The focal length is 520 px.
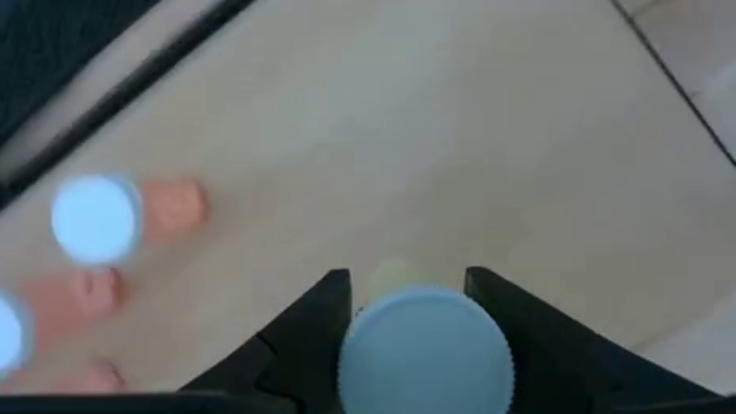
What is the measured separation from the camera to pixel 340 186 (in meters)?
0.206

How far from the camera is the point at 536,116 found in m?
0.197

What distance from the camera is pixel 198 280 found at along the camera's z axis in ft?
0.702

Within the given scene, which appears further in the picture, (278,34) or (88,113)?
(88,113)

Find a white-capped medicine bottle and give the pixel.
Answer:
(425, 376)

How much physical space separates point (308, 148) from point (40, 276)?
0.130 m

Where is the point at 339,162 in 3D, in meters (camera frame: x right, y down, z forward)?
(-0.012, -0.017, 0.205)

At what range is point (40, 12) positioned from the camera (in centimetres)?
55.0

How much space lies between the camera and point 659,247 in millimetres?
197

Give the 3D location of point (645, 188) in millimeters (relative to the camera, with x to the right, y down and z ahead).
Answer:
(104, -7, 196)

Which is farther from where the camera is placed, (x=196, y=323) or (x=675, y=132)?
(x=196, y=323)

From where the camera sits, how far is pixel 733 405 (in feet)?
0.130

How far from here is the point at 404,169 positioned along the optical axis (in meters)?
0.203

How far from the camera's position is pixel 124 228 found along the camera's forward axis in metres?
0.150

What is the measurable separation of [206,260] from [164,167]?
4.2 centimetres

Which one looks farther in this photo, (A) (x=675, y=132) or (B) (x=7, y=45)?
(B) (x=7, y=45)

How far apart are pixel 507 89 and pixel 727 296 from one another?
113 millimetres

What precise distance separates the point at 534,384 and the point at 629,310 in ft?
0.487
